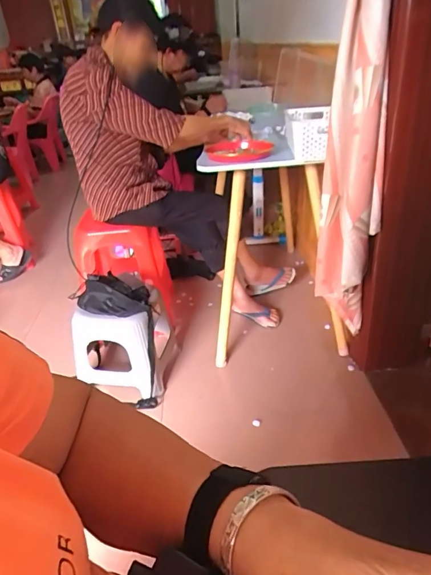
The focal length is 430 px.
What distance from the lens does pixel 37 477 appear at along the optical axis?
220mm

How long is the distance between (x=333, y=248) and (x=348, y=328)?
1.055 ft

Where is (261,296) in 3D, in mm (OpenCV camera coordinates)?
(211, 40, 1937)

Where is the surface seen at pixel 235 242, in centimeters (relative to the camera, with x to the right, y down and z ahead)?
(6.8, -15.2, 142.4)

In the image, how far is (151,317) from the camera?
4.540 ft

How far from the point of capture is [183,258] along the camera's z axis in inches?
89.68

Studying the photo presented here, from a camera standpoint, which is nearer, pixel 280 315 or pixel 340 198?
pixel 340 198

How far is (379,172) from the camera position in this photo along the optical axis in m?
1.206

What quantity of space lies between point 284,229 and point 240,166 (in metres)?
1.182

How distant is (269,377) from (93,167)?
38.16 inches

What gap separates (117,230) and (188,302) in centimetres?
59.4

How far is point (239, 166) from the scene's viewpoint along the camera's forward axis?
128.1cm

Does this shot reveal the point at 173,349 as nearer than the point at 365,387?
No

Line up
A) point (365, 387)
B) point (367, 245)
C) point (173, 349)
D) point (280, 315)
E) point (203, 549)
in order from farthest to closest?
point (280, 315) → point (173, 349) → point (365, 387) → point (367, 245) → point (203, 549)

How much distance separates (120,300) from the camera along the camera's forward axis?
134.3cm

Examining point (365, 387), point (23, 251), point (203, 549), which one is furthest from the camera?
point (23, 251)

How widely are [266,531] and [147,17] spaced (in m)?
1.393

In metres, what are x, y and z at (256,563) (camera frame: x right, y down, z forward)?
(0.019, 0.127, 0.196)

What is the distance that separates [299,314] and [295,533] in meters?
1.672

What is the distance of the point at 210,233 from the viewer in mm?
1682

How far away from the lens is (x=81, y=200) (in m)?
1.569

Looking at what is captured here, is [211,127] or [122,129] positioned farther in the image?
[211,127]

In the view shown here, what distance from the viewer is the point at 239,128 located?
1.388 metres
